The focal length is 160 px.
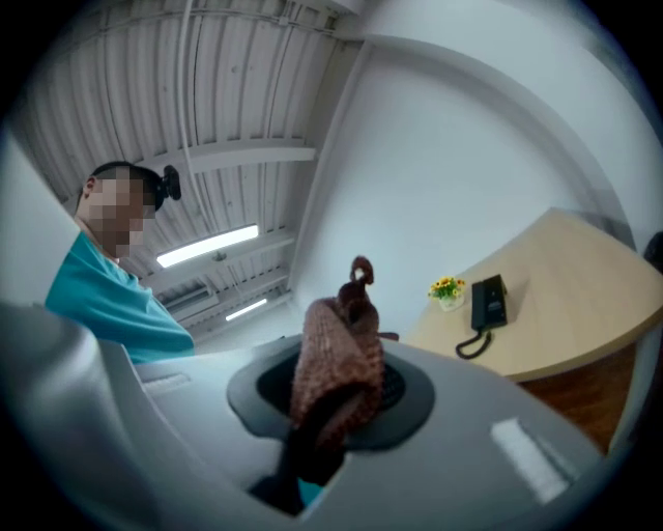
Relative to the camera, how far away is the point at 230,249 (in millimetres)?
2312

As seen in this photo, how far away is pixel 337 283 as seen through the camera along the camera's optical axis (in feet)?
8.147

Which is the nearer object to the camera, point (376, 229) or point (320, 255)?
point (376, 229)

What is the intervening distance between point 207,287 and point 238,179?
2.269 m

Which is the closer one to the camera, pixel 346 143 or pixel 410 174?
pixel 410 174

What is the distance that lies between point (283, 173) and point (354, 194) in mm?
1070

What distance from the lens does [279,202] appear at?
229.6cm

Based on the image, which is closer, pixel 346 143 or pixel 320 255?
pixel 346 143

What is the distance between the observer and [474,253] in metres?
0.883

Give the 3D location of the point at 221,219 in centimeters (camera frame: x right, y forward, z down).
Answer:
(-156.4, 185.3, -57.1)

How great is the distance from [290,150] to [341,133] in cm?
55.7

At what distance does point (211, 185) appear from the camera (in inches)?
55.51

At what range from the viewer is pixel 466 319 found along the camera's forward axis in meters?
0.472

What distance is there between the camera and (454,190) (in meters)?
0.857

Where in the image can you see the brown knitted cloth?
(336, 354)

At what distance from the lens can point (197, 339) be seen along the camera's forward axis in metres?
3.201

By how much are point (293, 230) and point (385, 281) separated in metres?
1.883

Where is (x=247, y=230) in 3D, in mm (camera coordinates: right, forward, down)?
(-979, 1610, -336)
